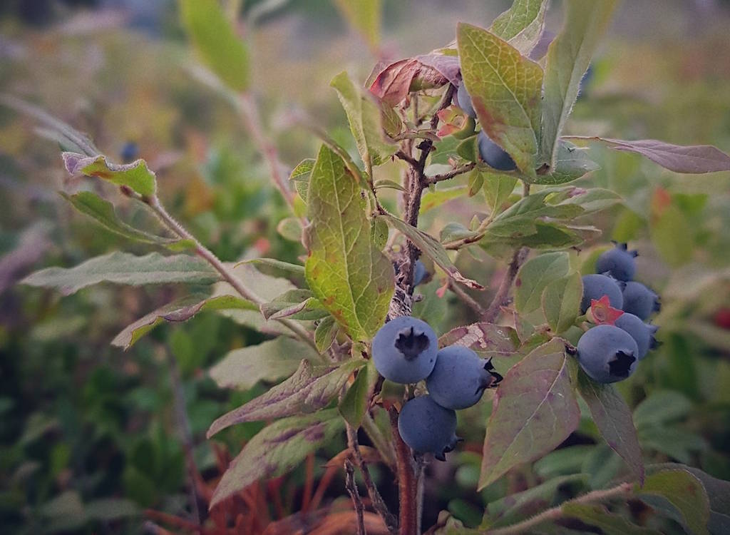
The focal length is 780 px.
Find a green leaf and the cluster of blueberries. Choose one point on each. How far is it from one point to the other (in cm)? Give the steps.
Green leaf: at (125, 271), depth ≈ 11.3 cm
Cluster of blueberries: at (441, 377), depth ≈ 9.4 cm
Offset across the image ≈ 4.6 cm
Depth offset = 11.3 − 9.4 = 1.9 cm
Total distance = √(offset across the image² + depth offset²) = √(4.6² + 1.9²) = 5.0 cm
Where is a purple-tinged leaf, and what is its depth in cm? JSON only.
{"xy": [293, 395], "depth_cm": 9.6}
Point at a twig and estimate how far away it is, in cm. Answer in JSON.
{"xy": [219, 265], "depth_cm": 11.2}
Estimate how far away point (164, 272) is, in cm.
11.4
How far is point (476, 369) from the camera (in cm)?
9.4
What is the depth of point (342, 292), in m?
0.096
